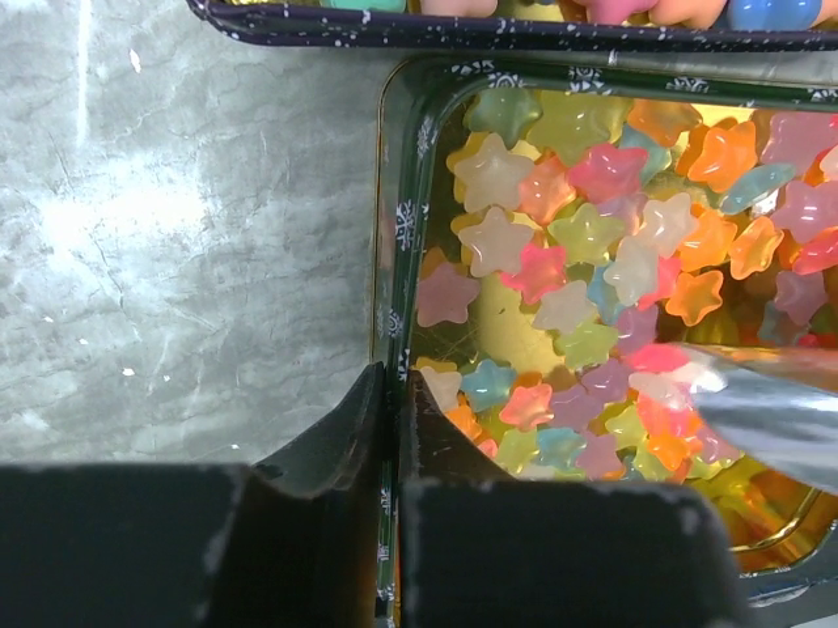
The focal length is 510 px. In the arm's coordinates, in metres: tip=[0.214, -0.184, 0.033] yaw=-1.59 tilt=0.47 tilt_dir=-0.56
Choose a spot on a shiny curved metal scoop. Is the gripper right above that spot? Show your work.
Shiny curved metal scoop: pixel (769, 399)
Spot straight below the gripper: (381, 338)
Gap right in the image ≈ 0.109 m
Gap up in the image ≈ -0.008 m
Image right, in the arm's axes = (cos(yaw), sin(yaw)) = (cos(-1.59), sin(-1.59)) = (-0.019, -1.000)
Image up, in the arm's axes = (-sin(yaw), cos(yaw)) = (1.000, -0.019)
Move = gap right × image right + gap up × image up = 0.109 × (-0.019, -1.000) + (-0.008) × (1.000, -0.019) = (-0.010, -0.109) m
New position = tip + move = (0.214, -0.184) + (-0.010, -0.109) = (0.204, -0.293) m
Distance to move = √((-0.010)² + (-0.109)²) = 0.109 m
Lined up (within 0.02 m)? 0.109 ≥ 0.02, so no
